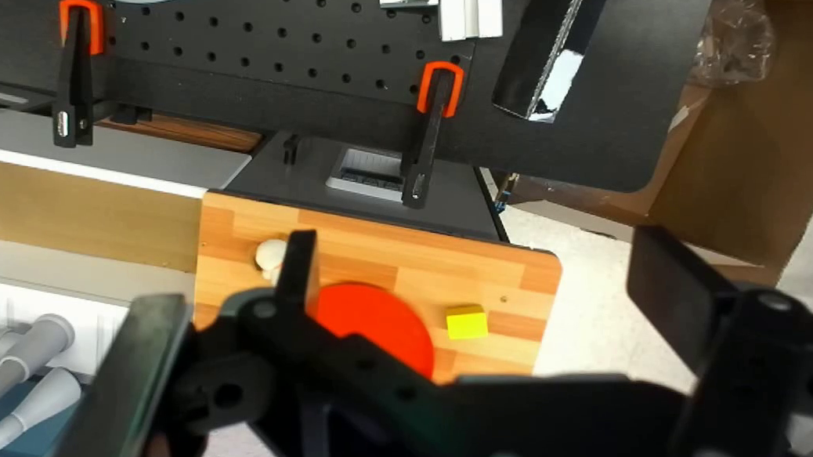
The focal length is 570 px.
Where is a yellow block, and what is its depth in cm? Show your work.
Pixel: (464, 317)
Edge pixels: (446, 324), (487, 320)
Apparent size = √((487 − 446)² + (324 − 320)²) = 41 px
Actual size ≈ 4.4 cm
Distance = focal length × actual size / apparent size = 570 × 4.4 / 41 = 61.2 cm
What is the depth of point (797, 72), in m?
0.87
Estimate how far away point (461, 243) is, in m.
0.61
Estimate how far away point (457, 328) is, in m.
0.60
